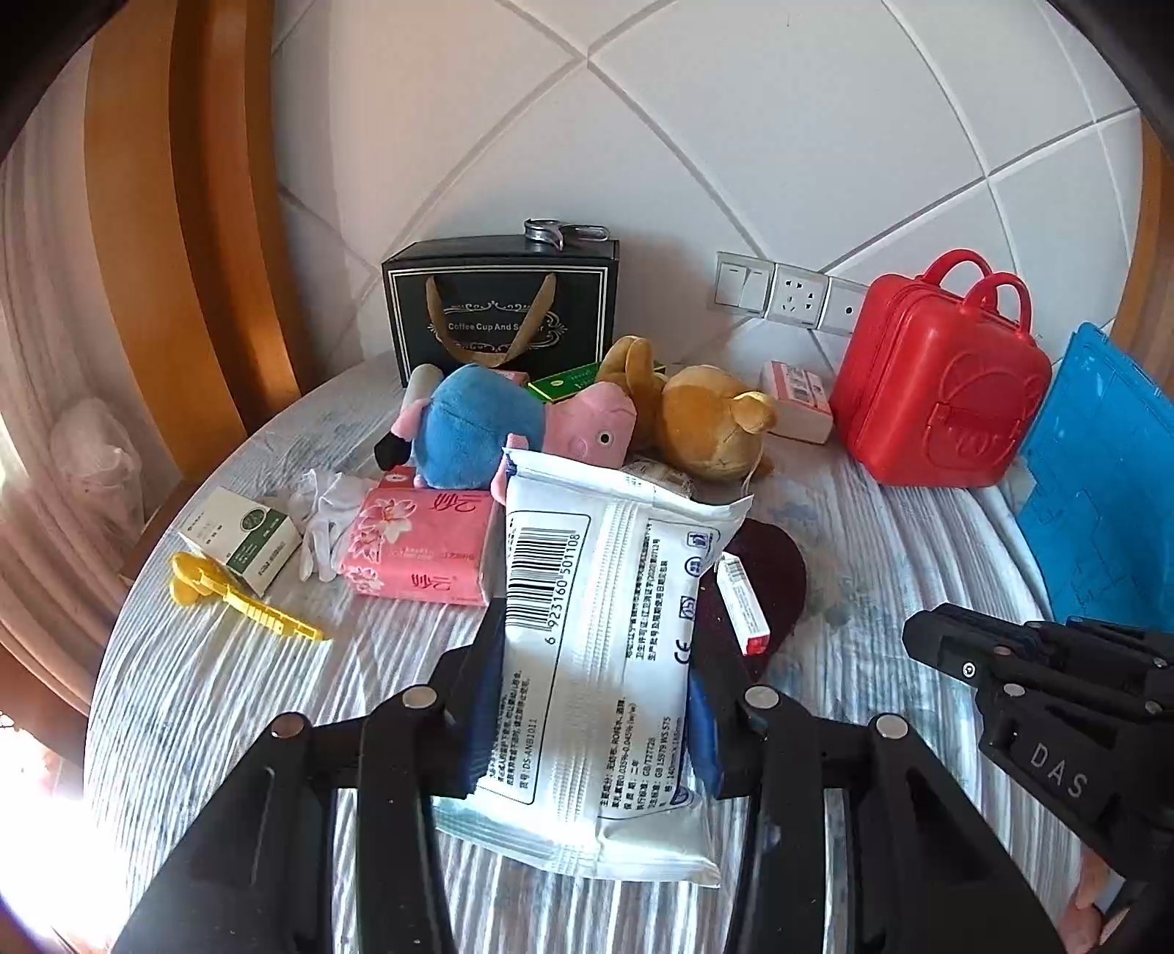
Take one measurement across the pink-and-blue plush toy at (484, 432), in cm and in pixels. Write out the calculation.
True size ≈ 19.3 cm
Edge pixels: (395, 421), (626, 451)
Size in pixels = √((626 - 395)² + (451 - 421)²) = 233 px
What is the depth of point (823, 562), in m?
0.38
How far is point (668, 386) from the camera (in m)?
0.40
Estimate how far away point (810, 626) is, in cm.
33.1
